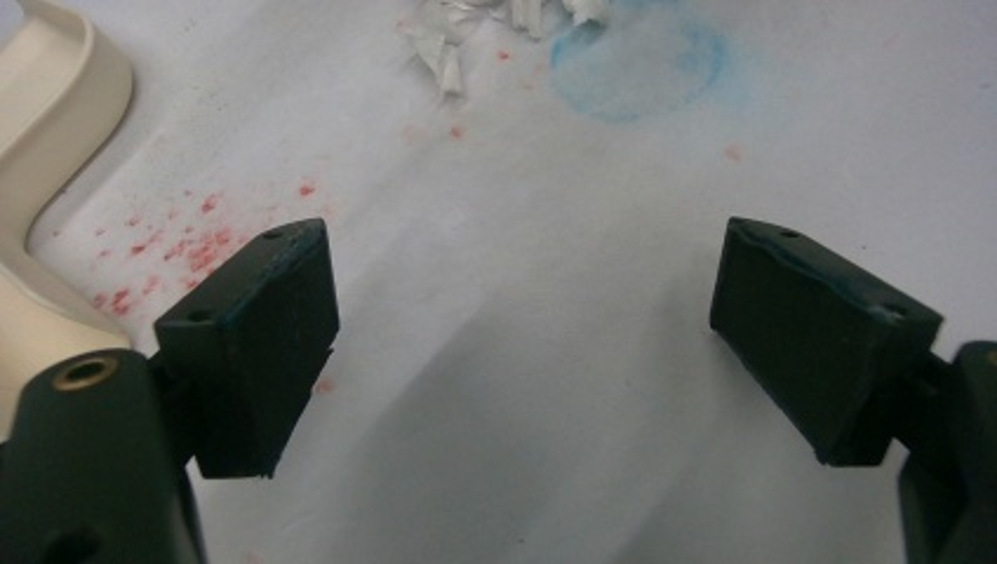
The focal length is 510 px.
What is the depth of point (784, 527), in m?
0.088
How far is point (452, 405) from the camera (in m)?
0.110
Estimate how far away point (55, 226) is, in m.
0.163
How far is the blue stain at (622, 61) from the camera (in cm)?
13.3
